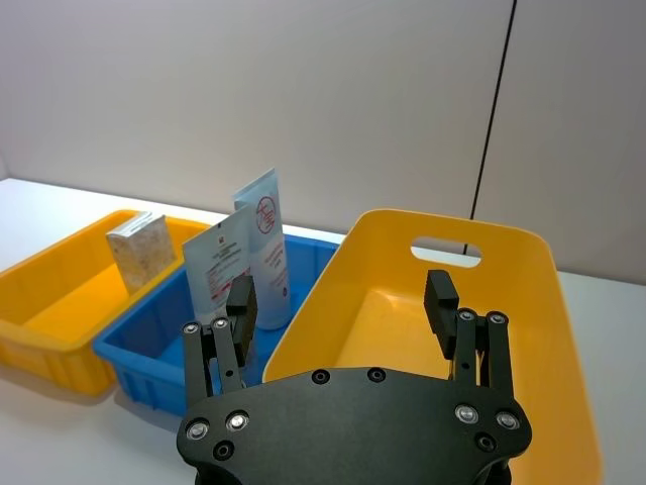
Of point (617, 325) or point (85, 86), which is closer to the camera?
point (617, 325)

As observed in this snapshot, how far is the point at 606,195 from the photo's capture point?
0.510 meters

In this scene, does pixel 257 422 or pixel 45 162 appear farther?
pixel 45 162

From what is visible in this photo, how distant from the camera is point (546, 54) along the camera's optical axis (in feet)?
1.479

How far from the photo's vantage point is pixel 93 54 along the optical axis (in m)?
0.642

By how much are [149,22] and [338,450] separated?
66.8 centimetres

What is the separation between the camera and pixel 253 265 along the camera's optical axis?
387 millimetres

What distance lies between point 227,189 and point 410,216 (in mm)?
369

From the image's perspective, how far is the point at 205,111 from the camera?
63.1 centimetres

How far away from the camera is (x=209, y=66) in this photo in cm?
58.9

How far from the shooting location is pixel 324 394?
0.114 metres

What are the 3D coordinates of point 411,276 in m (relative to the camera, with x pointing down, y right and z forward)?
(0.044, 0.107, 0.491)

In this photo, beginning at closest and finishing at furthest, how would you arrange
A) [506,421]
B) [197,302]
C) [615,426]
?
1. [506,421]
2. [197,302]
3. [615,426]

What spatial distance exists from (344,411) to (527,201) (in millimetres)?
528

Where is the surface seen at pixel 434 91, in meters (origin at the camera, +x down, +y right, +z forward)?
(-0.193, 0.141, 0.510)

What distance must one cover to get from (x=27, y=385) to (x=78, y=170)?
52.8 centimetres

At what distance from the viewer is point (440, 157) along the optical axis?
1.815 feet

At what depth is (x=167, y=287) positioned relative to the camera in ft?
1.359

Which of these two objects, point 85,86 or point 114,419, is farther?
point 85,86

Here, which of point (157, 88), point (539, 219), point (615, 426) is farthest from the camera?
point (157, 88)

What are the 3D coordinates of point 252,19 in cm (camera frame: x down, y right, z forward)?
(-30.1, -9.8, 53.5)

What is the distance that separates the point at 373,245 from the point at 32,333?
0.358 metres

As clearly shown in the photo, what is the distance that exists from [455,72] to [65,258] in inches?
21.42
